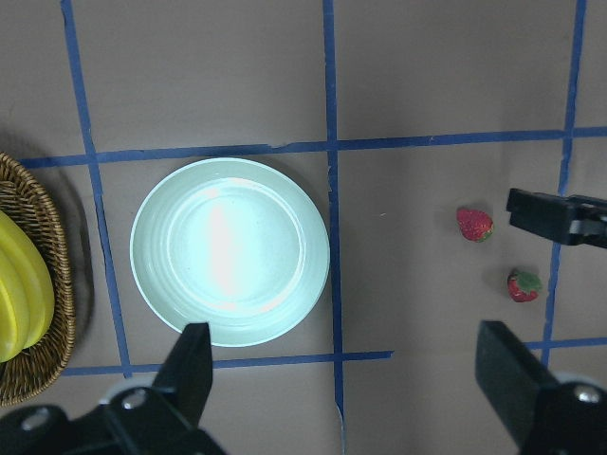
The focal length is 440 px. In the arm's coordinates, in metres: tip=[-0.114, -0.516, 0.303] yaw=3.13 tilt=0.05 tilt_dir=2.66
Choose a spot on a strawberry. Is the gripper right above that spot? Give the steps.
Strawberry: pixel (475, 223)
Spot straight below the gripper: (315, 196)
Error right in the image ~ 0.159 m
Error up in the image ~ -0.027 m
Image right, in the arm's axes = (cos(yaw), sin(yaw)) = (cos(3.13), sin(3.13)) = (-1.000, 0.012)
Image up, in the arm's axes = (-sin(yaw), cos(yaw)) = (-0.012, -1.000)
Move = error right * image right + error up * image up = 0.159 * (-1.000, 0.012) + (-0.027) * (-0.012, -1.000) = (-0.159, 0.029) m
Goal = tip + move = (-0.114, -0.516) + (-0.159, 0.029) = (-0.273, -0.487) m
Distance to move = sqrt((-0.159)**2 + 0.029**2) = 0.162 m
Lined up (within 0.02 m)? 0.162 >= 0.02, so no
